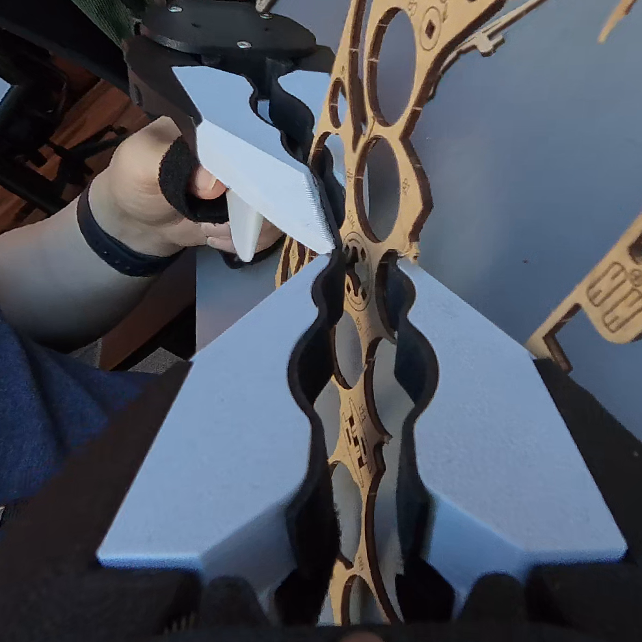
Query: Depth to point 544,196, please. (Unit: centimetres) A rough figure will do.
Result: 19 centimetres
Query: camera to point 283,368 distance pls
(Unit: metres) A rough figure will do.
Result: 0.09 metres
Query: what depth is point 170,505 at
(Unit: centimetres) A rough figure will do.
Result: 7 centimetres
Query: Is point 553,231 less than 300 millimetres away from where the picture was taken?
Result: yes
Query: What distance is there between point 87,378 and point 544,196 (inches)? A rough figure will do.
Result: 10 inches
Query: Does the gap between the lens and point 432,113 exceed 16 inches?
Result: no
